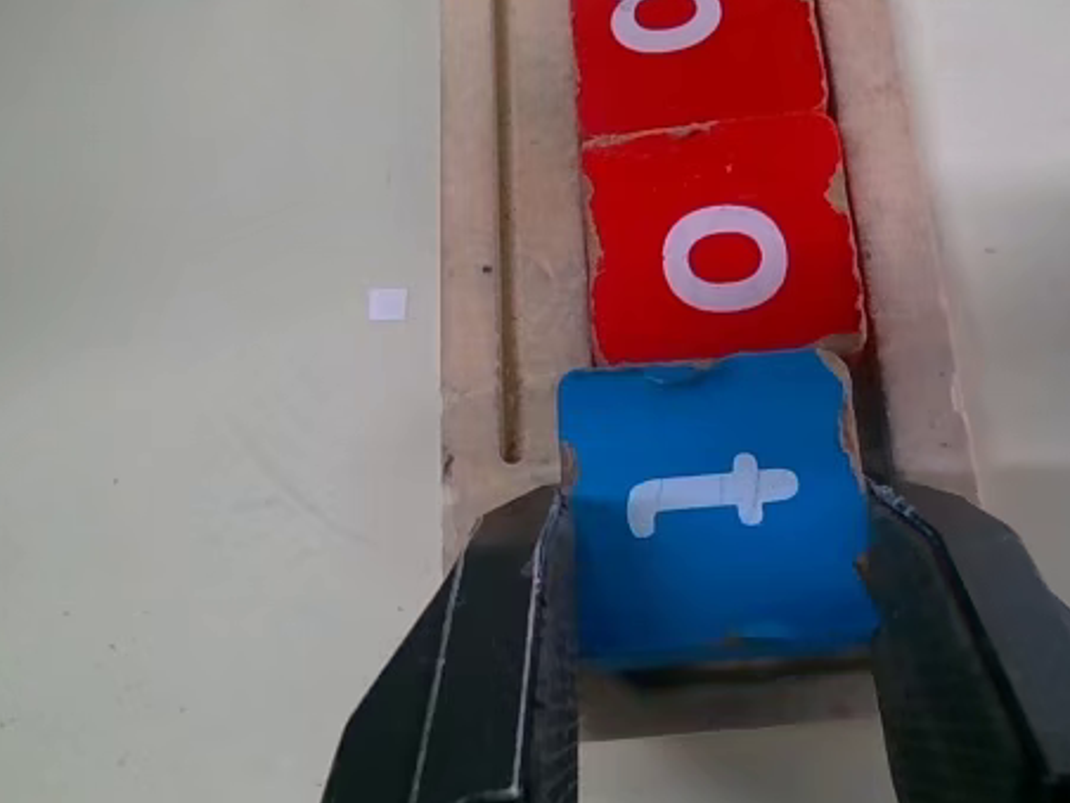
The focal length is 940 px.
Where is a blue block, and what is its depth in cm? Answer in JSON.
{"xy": [716, 484], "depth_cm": 9.3}
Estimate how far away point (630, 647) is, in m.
0.089
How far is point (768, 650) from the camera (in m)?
0.089
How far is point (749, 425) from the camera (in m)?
0.095
